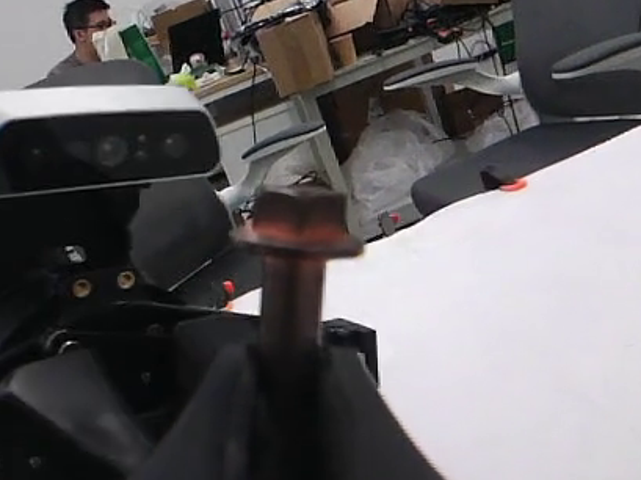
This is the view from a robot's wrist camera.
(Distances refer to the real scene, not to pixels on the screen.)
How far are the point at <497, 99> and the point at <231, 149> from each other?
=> 2.5 ft.
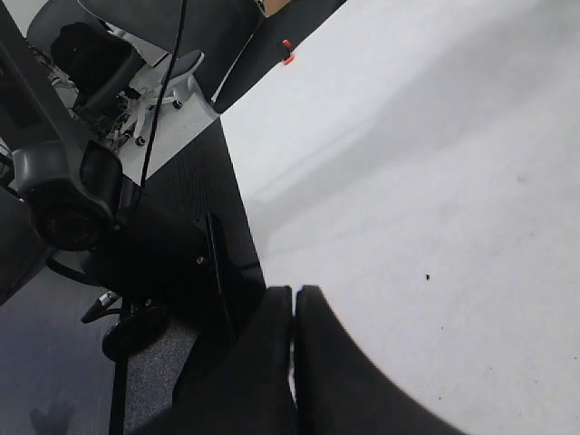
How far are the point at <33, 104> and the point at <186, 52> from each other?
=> 3.7 ft.
